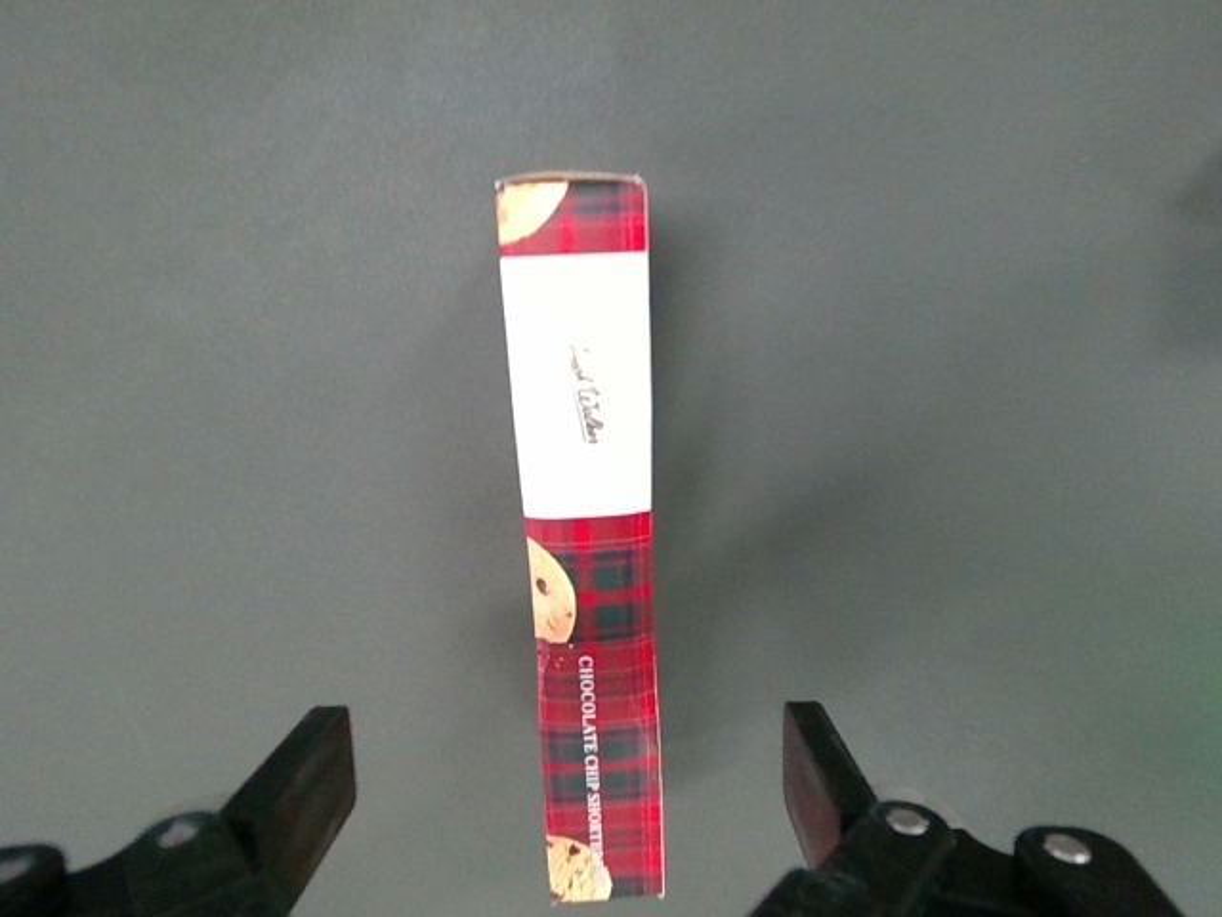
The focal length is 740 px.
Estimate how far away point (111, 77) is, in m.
0.26
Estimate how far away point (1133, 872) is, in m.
0.09
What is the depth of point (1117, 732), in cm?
34.5
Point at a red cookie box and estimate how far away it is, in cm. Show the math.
Location: (583, 516)
Opposite edges: (527, 540), (652, 531)
Span in pixels = √((652 − 527)² + (540 − 531)²) = 125 px
Real span ≈ 3.8 cm
Depth = focal length × real span ÷ span in pixels = 740 × 3.8 ÷ 125 = 22.5 cm
